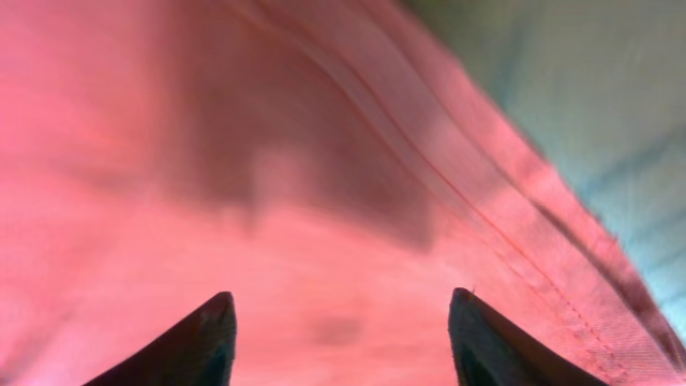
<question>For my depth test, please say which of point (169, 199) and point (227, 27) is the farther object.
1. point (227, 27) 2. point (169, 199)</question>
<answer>2</answer>
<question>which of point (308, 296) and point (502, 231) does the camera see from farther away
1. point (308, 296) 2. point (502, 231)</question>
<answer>1</answer>
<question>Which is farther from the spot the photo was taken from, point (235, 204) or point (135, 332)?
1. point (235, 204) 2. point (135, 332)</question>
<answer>2</answer>
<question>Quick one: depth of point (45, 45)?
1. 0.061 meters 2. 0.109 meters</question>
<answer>2</answer>
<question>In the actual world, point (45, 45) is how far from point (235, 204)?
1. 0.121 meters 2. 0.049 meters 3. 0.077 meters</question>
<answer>3</answer>
